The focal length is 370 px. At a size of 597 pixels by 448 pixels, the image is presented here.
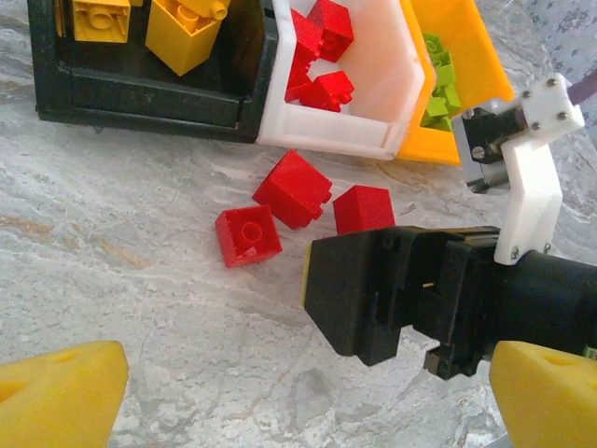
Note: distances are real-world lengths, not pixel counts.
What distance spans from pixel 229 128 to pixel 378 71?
14.8 cm

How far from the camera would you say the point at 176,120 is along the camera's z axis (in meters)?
0.21

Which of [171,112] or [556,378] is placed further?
[171,112]

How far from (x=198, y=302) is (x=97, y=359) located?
5.38 inches

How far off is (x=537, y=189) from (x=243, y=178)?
0.18m

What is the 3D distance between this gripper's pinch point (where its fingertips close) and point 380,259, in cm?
7.7

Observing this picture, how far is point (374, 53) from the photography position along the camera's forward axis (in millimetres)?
308

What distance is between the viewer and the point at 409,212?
0.33 m

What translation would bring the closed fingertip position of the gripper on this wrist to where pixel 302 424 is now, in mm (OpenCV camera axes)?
(-2, 86, 127)

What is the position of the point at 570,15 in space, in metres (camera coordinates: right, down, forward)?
(0.507, -0.396, 0.687)

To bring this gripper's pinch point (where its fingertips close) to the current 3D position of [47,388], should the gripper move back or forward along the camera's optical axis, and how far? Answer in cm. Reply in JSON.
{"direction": "back", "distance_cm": 2.6}

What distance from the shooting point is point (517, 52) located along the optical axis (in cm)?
58.0

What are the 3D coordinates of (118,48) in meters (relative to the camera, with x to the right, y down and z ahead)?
(-0.126, -0.120, 0.246)

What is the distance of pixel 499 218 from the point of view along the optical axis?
15.47 inches

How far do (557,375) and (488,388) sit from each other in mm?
274

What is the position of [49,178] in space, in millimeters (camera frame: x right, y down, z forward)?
(-141, -26, 202)

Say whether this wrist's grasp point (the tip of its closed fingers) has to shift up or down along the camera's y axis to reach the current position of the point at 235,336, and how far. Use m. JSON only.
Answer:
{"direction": "down", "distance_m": 0.032}

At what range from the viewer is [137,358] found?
0.628ft

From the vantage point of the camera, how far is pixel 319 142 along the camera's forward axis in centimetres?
26.0

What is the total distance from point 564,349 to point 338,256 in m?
0.09

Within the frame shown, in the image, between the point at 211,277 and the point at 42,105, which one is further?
the point at 211,277

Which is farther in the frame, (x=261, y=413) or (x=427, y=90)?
(x=427, y=90)

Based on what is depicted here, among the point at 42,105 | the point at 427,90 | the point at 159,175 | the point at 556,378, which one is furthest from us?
the point at 427,90

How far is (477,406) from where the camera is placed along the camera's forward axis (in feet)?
0.94

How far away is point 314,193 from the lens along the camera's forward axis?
9.69 inches

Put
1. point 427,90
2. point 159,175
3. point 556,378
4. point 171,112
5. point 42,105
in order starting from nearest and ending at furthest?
1. point 556,378
2. point 42,105
3. point 171,112
4. point 159,175
5. point 427,90

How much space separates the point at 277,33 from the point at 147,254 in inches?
5.92
